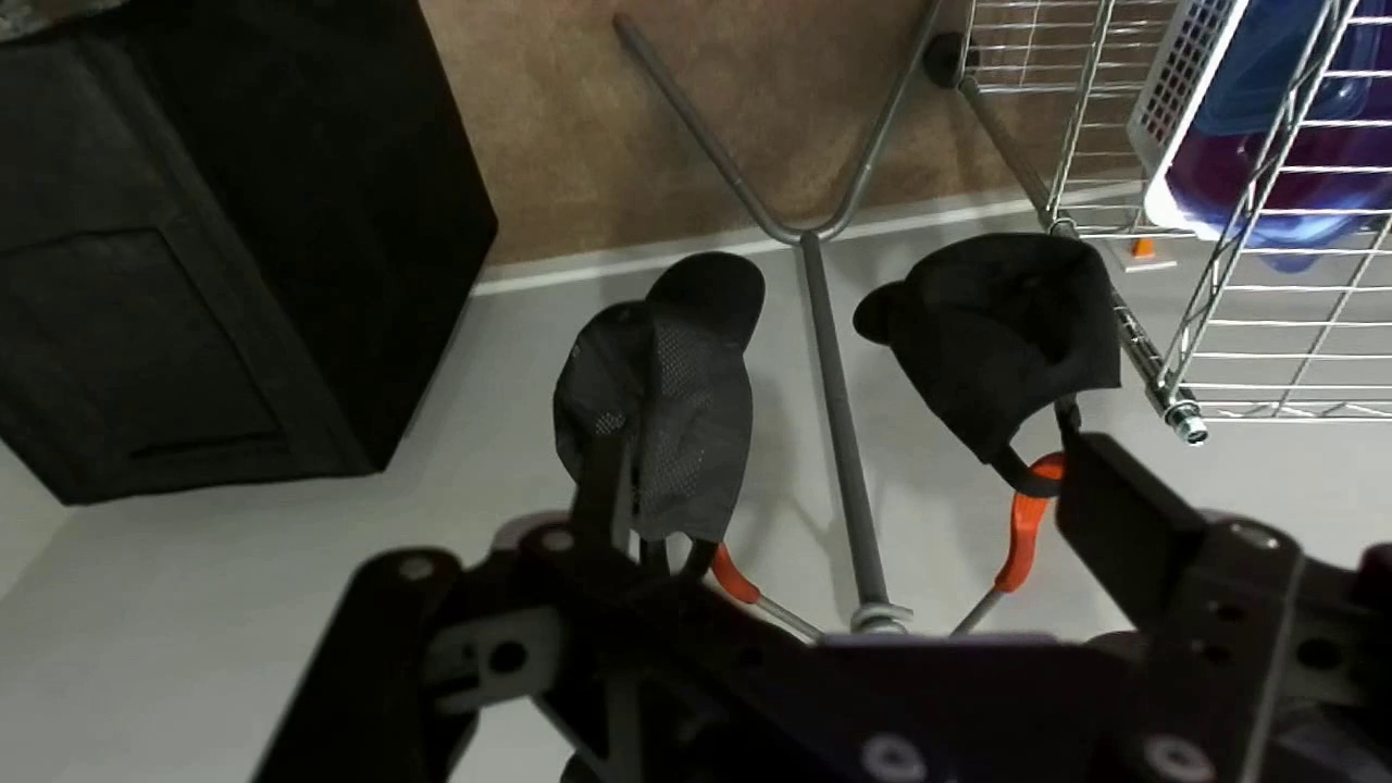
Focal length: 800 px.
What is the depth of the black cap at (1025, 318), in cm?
57.6
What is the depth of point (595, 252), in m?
1.682
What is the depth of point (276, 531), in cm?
121.2
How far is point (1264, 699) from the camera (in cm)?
7.7
